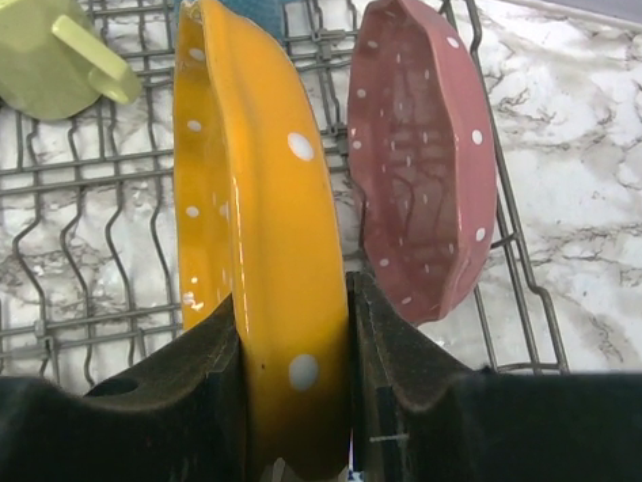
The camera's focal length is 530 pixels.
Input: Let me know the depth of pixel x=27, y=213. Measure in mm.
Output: Around 395 millimetres.
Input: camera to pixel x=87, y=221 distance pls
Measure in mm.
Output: Around 397 millimetres.
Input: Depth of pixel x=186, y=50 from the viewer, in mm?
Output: Around 200 millimetres.
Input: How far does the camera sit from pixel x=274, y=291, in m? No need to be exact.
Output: Around 0.11 metres.
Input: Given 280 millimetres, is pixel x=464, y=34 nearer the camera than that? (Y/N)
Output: N.
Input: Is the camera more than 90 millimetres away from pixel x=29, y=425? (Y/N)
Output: N.
